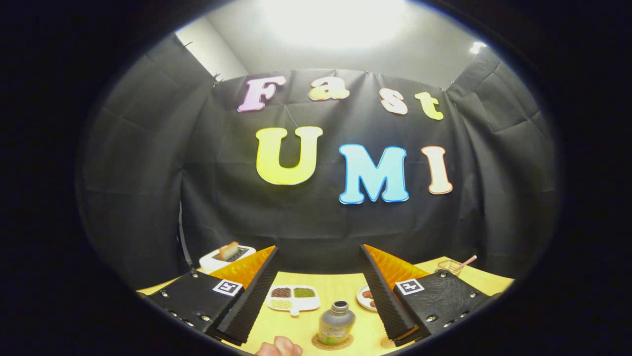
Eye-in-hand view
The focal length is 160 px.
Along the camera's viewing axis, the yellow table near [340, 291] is 41 cm out.
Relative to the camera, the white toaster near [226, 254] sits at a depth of 38 cm.
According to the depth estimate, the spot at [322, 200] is 66 cm from the camera.
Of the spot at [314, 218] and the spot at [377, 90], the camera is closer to the spot at [314, 218].
